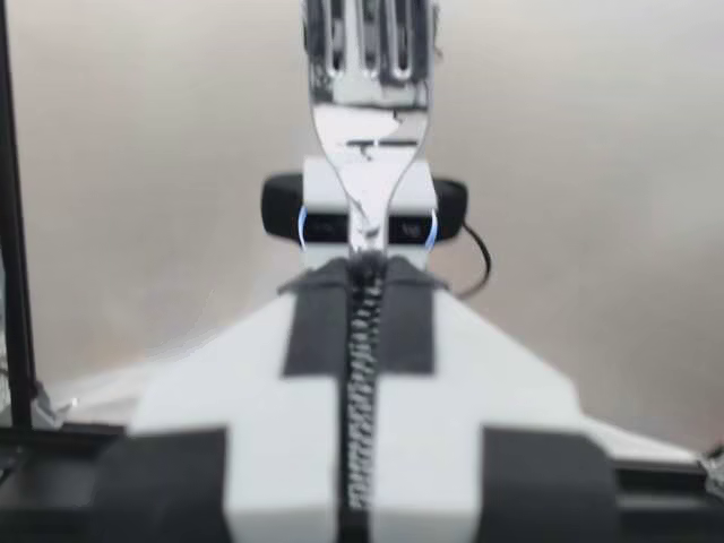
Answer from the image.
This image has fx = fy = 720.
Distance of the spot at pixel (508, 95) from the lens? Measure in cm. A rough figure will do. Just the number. 75
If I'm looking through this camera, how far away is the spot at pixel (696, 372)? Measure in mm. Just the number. 790
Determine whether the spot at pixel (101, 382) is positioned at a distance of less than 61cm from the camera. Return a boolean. false
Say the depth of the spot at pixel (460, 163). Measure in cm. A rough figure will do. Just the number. 79
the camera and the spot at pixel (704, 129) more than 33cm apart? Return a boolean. true
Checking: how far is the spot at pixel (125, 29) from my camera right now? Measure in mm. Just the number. 656
